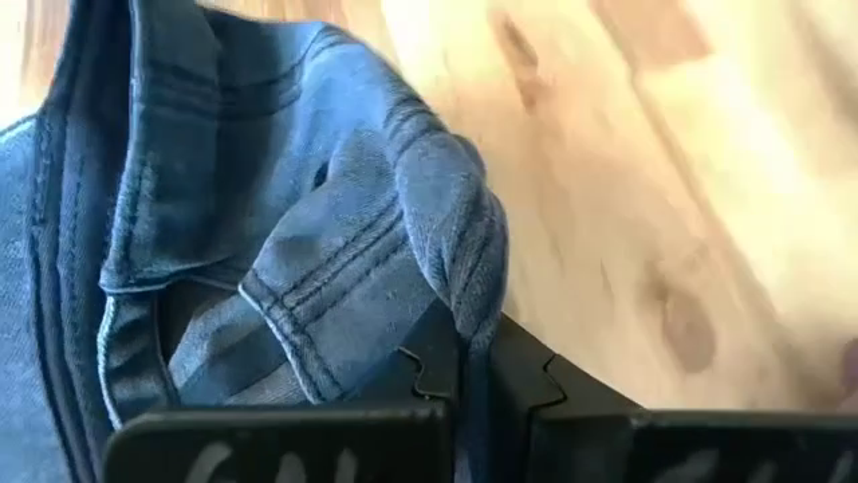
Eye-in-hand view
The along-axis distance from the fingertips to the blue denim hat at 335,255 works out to 21 mm.
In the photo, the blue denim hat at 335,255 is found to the left of the gripper.
